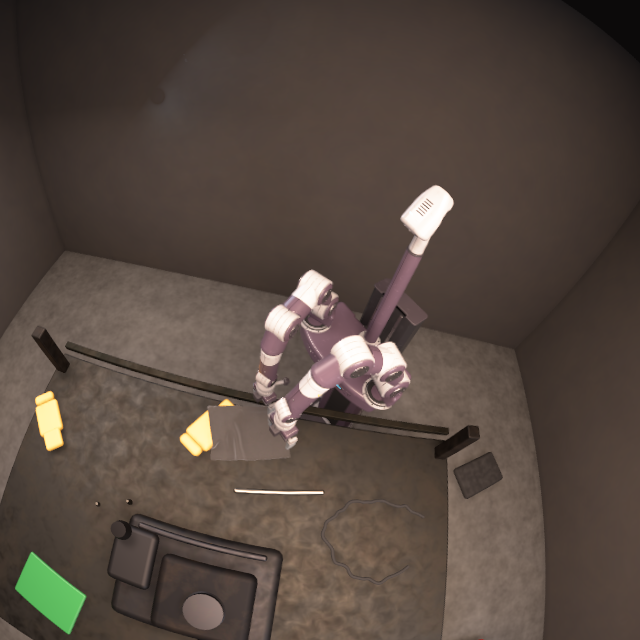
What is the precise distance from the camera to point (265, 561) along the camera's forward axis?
3.014 feet

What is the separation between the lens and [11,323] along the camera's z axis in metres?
2.08

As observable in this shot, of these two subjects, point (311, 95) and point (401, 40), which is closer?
point (401, 40)

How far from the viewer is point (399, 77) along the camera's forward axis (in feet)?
4.73

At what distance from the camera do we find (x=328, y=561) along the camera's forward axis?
1.02m

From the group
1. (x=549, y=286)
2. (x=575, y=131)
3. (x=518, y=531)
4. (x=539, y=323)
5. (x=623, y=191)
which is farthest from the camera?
(x=539, y=323)

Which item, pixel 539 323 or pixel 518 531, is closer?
pixel 518 531

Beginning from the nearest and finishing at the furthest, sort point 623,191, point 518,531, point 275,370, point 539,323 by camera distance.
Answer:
point 275,370 < point 623,191 < point 518,531 < point 539,323

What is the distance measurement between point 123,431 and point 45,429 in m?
0.39

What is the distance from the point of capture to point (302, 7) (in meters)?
1.18

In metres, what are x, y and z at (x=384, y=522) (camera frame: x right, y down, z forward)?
(0.264, 0.827, 1.157)

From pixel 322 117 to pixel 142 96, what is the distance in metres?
1.21

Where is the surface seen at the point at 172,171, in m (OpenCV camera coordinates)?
(-1.055, -1.063, 2.037)

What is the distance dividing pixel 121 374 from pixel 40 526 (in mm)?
810

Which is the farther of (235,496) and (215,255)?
(215,255)

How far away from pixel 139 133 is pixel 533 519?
13.708 feet

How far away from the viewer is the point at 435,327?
2.98m

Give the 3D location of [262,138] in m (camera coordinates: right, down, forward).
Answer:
(-0.359, -1.133, 1.826)

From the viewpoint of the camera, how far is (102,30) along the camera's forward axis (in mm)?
1180

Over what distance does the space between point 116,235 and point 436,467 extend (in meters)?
3.02

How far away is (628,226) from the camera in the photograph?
1694mm

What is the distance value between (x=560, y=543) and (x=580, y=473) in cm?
58.7

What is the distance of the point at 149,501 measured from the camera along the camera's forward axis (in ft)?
3.36
